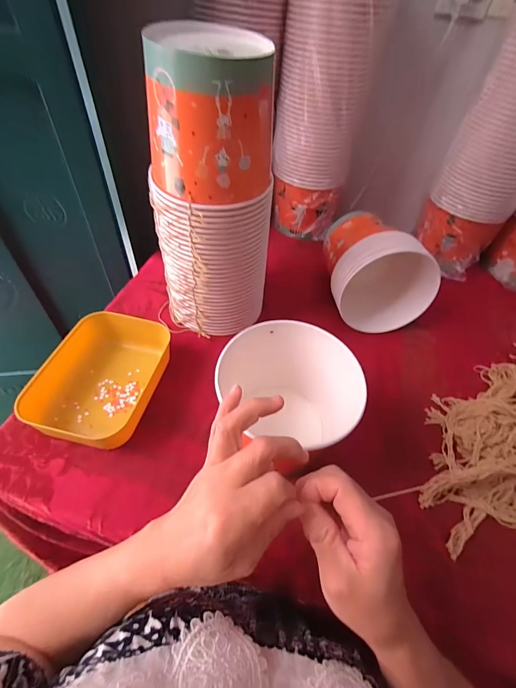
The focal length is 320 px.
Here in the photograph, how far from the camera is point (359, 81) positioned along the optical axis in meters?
0.541

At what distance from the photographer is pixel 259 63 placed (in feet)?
0.996

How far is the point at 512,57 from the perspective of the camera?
0.476 metres

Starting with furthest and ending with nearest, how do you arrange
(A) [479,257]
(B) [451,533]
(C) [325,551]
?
(A) [479,257] > (B) [451,533] > (C) [325,551]

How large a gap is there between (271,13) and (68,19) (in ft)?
1.064

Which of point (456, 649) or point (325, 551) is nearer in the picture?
point (325, 551)

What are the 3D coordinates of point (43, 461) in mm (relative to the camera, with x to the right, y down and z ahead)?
(-268, 148, 395)

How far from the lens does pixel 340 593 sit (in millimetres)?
213

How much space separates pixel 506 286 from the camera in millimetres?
689

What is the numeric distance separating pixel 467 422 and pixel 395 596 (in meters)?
0.325

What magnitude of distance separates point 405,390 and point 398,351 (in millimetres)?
73

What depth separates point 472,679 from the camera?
0.308 m

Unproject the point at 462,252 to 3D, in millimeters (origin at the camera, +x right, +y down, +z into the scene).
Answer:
(445, -200, 687)

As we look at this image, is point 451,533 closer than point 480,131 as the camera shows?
Yes

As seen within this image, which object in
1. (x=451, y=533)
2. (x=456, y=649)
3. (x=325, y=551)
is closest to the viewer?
(x=325, y=551)

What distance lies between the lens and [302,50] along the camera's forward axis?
1.713ft

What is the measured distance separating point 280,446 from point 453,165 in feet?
2.157

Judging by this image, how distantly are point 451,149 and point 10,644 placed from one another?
3.046ft

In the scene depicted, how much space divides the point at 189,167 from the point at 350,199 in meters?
0.560

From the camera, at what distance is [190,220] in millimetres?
389

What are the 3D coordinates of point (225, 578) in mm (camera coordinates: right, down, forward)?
(-22, 158, 213)

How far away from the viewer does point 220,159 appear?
34.2 cm

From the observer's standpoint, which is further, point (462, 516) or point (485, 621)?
point (462, 516)
